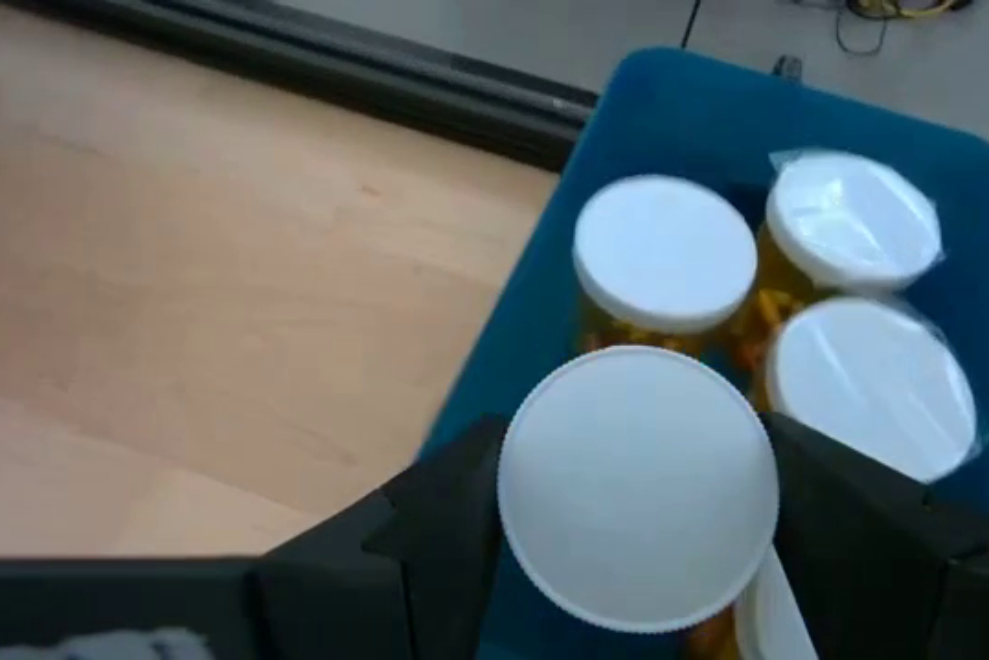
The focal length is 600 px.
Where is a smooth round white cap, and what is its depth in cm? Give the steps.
Location: (638, 493)
Opposite edges: (499, 489), (776, 489)
Size in the image = 776 − 499 = 277 px
Real size ≈ 4.4 cm
Depth = focal length × real size ÷ size in the image = 600 × 4.4 ÷ 277 = 9.5 cm
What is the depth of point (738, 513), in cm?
9.2
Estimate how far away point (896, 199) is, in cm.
15.8
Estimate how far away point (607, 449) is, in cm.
9.5
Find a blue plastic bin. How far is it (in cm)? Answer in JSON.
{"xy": [697, 116], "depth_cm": 18.4}
